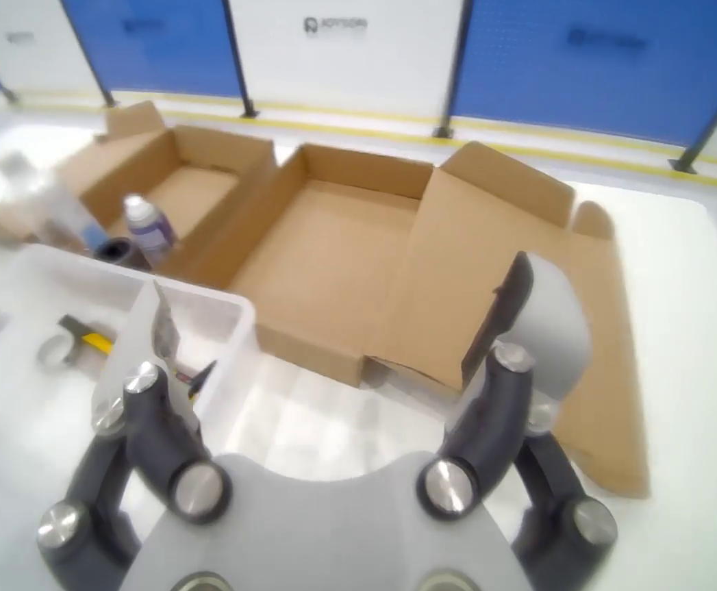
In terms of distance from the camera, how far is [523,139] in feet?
7.058

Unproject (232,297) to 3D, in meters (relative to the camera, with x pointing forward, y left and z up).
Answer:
(0.289, 0.113, -0.002)

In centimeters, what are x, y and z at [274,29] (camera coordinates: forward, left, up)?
(198.6, 55.8, 177.1)

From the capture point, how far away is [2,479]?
0.927 ft

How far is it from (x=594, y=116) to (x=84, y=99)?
4.210 m

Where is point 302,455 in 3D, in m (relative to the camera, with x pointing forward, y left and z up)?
(0.309, 0.052, -0.145)

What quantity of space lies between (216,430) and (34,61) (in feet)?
14.074

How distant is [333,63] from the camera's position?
207.8 centimetres

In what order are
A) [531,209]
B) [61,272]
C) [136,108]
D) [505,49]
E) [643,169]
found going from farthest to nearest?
[643,169] → [505,49] → [136,108] → [531,209] → [61,272]

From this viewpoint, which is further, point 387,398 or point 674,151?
point 674,151

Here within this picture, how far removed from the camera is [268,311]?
15.61 inches

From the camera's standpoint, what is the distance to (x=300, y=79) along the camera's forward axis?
7.290 ft

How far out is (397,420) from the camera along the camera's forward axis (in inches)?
12.91

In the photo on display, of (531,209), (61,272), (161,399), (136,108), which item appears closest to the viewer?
(161,399)

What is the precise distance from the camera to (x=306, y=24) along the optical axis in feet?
6.286

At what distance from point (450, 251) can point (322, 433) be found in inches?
9.23

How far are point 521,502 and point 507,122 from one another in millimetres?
2427

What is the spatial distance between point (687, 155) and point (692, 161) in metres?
0.045

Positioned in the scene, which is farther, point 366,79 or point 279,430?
point 366,79

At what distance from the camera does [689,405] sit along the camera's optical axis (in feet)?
1.101

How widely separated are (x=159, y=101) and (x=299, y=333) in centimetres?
331.0

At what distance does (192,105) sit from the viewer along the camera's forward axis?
2559 mm

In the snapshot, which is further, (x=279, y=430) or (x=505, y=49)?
(x=505, y=49)
